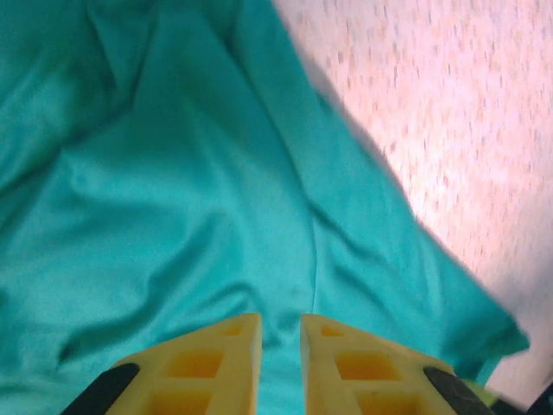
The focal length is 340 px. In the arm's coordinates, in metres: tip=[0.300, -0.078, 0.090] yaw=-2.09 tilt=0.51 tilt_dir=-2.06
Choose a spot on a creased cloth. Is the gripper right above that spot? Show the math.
Creased cloth: at (172, 217)
Going straight down, the gripper lands at: (201, 218)
Gap right in the picture ≈ -0.012 m
Gap up in the picture ≈ 0.003 m
Picture right, in the arm's axes = (cos(yaw), sin(yaw)) = (cos(-2.09), sin(-2.09)) = (-0.496, -0.868)
Picture up, in the arm's axes = (-sin(yaw), cos(yaw)) = (0.868, -0.496)
Move = gap right × picture right + gap up × picture up = -0.012 × (-0.496, -0.868) + 0.003 × (0.868, -0.496) = (0.009, 0.009) m
Goal = tip + move = (0.300, -0.078) + (0.009, 0.009) = (0.309, -0.069) m
Distance to move = √(0.009² + 0.009²) = 0.013 m
Lined up (within 0.02 m)? 0.013 < 0.02, so yes
